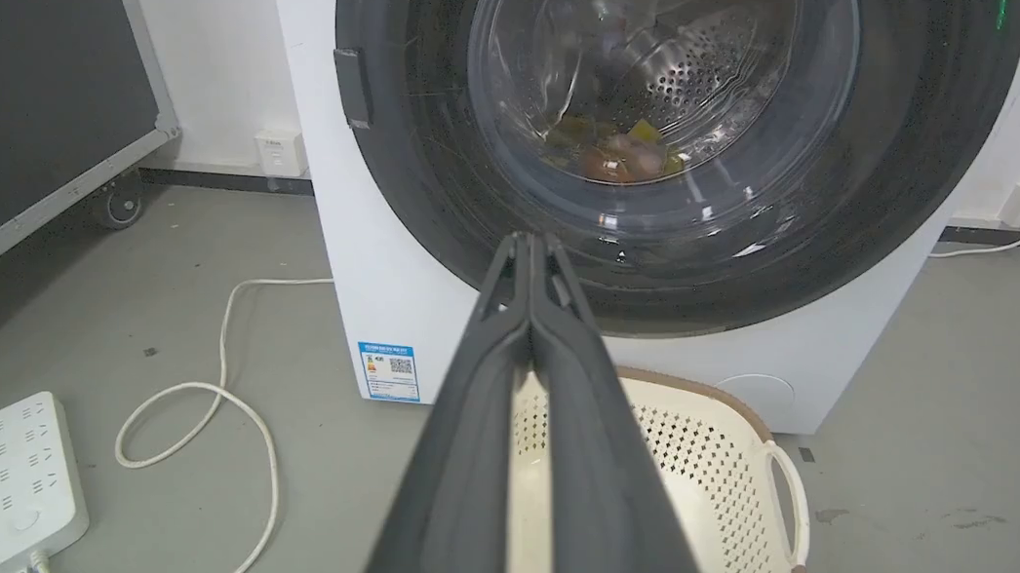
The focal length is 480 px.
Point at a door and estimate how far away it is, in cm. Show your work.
Position in the image: (901, 200)
Edge pixels: (346, 107), (1000, 107)
Size in pixels = 1000 - 346 = 654 px
True size ~ 49.0 cm
Distance from the camera = focal length * true size / size in pixels = 480 * 49.0 / 654 = 36.0 cm
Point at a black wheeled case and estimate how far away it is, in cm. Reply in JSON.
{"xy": [24, 63], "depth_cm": 72.4}
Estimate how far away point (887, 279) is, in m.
0.479
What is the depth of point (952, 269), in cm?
99.2
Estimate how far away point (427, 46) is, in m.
0.375
